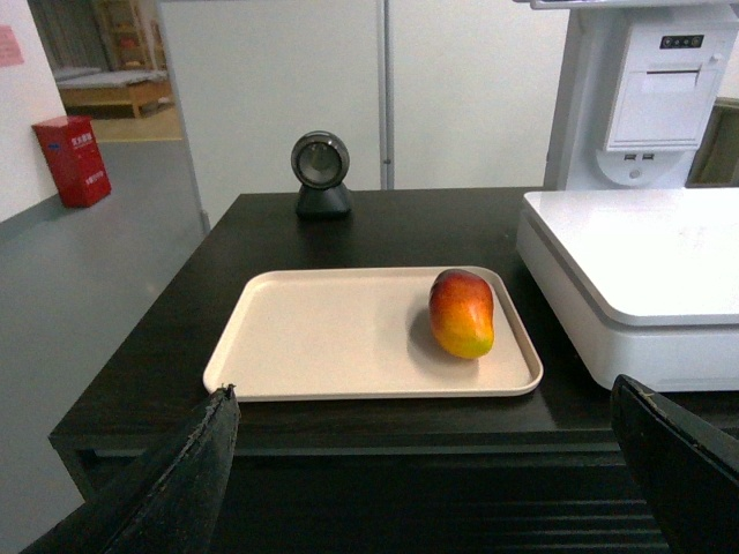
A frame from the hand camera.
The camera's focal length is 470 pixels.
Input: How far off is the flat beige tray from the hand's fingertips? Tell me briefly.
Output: Around 39.8 cm to the flat beige tray.
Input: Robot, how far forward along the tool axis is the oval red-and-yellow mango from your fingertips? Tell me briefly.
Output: Estimated 27.8 cm.
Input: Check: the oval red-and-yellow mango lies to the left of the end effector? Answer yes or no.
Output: no
